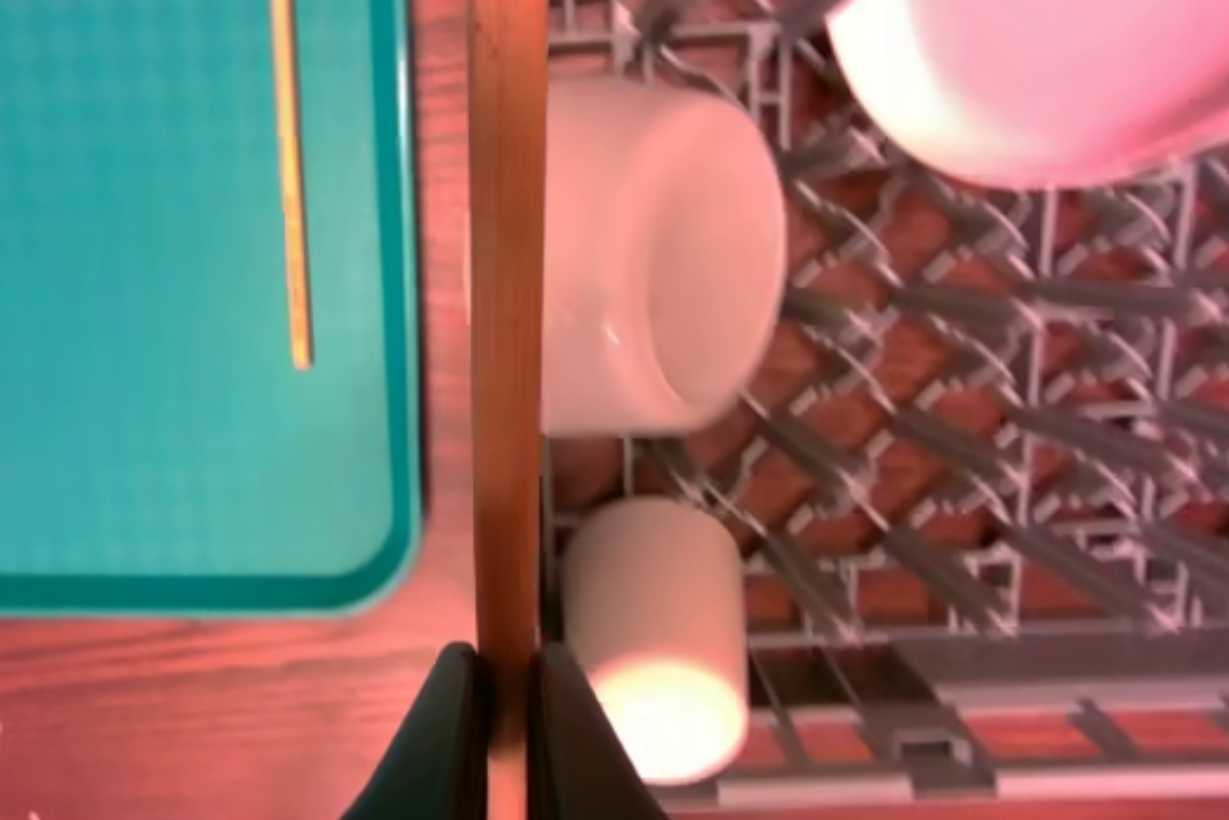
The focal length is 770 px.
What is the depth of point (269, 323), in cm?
33.3
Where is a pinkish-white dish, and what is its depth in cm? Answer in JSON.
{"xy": [1053, 71], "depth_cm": 23.6}
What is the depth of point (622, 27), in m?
0.288
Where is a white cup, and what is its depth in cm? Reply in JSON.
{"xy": [653, 635], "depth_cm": 27.6}
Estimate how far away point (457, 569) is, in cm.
35.9
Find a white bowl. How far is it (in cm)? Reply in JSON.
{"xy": [653, 246], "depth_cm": 19.8}
